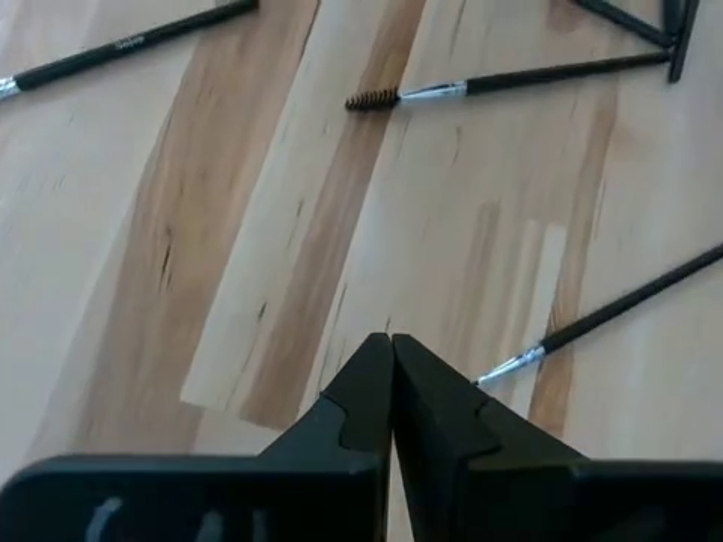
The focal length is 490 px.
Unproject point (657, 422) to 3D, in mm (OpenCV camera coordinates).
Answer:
(121, 62, 200)

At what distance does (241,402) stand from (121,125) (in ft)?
0.40

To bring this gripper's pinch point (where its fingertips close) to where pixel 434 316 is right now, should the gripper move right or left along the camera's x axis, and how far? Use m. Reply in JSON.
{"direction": "right", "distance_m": 0.021}

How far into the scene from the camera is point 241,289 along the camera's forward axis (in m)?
0.19

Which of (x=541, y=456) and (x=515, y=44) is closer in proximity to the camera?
(x=541, y=456)

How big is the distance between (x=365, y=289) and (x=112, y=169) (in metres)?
0.11

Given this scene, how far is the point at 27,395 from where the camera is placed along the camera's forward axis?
0.17 meters

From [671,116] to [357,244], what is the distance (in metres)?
0.16

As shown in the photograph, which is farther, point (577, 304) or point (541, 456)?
point (577, 304)

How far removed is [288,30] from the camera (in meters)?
0.21

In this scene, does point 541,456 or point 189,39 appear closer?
point 541,456

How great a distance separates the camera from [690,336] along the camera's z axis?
208 millimetres

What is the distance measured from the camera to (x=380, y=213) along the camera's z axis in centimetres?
20.2

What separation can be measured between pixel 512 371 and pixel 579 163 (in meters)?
0.10

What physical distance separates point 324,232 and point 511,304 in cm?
8.2

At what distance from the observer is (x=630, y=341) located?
20.5 cm

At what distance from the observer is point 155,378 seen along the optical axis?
0.588ft

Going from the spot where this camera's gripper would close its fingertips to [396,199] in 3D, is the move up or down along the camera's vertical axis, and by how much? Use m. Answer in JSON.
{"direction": "up", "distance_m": 0.050}

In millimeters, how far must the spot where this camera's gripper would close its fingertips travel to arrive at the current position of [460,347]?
92

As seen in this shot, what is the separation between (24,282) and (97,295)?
2.7 cm

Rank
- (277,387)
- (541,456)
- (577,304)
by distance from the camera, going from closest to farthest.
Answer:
1. (541,456)
2. (277,387)
3. (577,304)

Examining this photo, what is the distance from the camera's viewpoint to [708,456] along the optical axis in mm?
200

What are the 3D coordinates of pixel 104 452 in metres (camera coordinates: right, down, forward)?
(-0.093, 0.066, 0.173)

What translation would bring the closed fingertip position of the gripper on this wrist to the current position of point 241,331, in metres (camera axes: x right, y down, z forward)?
(-0.054, 0.003, 0.077)

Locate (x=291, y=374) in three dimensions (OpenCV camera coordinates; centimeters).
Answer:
(-2.7, 3.9, 18.6)

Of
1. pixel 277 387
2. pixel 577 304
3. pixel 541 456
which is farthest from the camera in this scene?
pixel 577 304

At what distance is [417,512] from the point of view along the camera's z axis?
0.08 m
